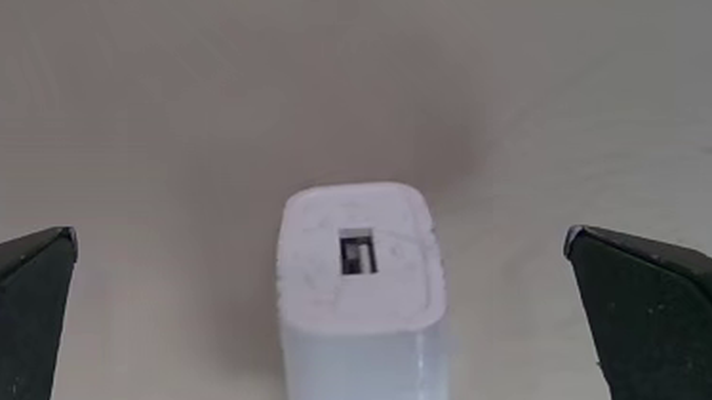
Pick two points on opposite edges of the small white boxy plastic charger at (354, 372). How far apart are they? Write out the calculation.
Actual size ≈ 2.2 cm
Opposite edges: (285, 376), (445, 369)
Apparent size = √((445 - 285)² + (376 - 369)²) = 160 px
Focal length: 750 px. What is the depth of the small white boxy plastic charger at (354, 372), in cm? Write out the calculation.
Distance = focal length × actual size / apparent size = 750 × 2.2 / 160 = 10.3 cm
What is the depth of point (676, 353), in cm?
7.7
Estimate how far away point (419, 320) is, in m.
0.10
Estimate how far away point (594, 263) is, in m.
0.10
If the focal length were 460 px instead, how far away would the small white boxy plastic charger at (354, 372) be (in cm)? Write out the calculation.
Distance = focal length × actual size / apparent size = 460 × 2.2 / 160 = 6.3 cm
